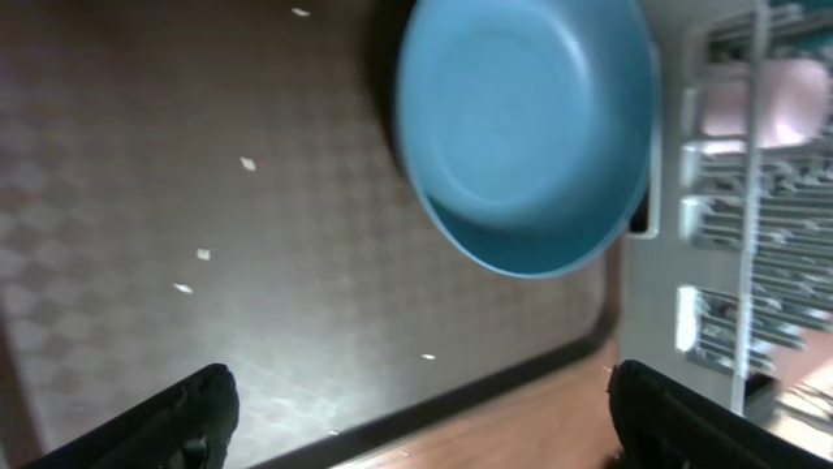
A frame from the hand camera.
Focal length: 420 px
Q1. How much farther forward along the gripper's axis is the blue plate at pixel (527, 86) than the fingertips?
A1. 9.7 inches

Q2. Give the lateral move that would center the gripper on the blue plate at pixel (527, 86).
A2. Right 3.0 inches

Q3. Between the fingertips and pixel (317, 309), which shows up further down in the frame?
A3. The fingertips

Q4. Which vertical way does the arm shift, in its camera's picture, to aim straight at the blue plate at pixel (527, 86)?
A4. Up

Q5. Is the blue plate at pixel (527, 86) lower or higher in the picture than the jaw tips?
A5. Higher

